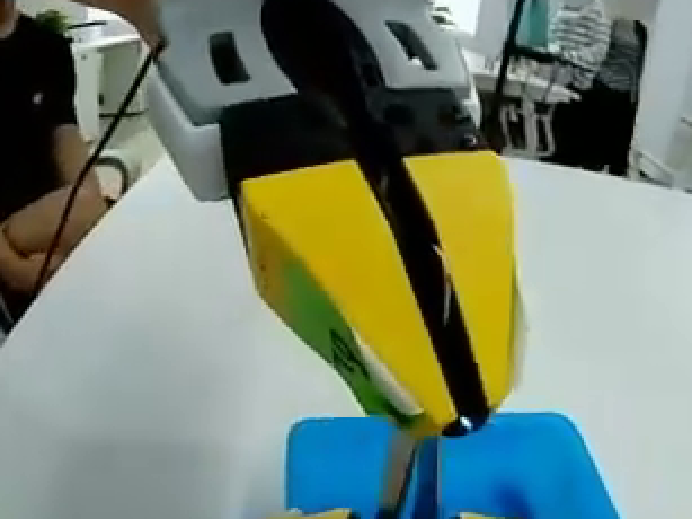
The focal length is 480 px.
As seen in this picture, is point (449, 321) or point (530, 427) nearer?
point (449, 321)

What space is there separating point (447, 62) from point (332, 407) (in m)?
0.196

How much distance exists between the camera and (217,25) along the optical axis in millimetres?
106

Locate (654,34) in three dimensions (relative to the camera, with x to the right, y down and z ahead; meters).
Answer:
(2.757, -2.187, 3.387)

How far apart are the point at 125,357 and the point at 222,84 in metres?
0.230

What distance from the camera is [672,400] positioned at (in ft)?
0.860

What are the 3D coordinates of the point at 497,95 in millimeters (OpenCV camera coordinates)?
(603, -687, 1816)

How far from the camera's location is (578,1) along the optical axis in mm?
1899

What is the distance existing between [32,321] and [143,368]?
0.110m

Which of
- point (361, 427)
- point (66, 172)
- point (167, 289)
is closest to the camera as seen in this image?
point (361, 427)

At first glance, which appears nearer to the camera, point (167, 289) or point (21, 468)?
point (21, 468)

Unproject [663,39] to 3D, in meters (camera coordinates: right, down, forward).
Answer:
(2.769, -2.094, 3.274)

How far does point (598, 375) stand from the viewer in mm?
285

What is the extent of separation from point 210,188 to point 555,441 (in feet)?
0.564

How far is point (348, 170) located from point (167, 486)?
0.618 ft

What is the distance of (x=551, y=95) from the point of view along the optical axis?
6.662ft

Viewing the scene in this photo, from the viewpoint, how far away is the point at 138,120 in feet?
11.861

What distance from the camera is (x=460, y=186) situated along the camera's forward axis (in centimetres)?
8.4

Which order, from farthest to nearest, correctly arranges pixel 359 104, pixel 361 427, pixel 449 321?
pixel 361 427
pixel 359 104
pixel 449 321

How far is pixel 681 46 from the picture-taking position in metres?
3.039

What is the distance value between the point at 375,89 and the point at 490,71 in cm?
229.3

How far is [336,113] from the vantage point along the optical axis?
0.295 feet
